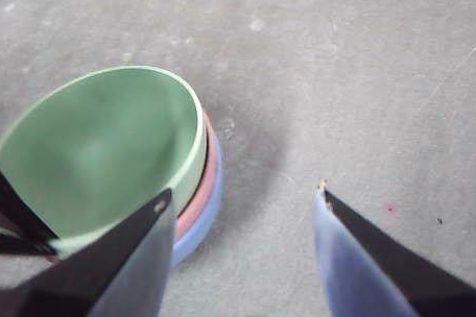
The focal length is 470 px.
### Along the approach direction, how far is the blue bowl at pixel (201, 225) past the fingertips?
approximately 15.1 centimeters

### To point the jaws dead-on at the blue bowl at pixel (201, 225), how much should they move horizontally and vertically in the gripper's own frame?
left by 2.9 centimeters / down by 11.5 centimeters

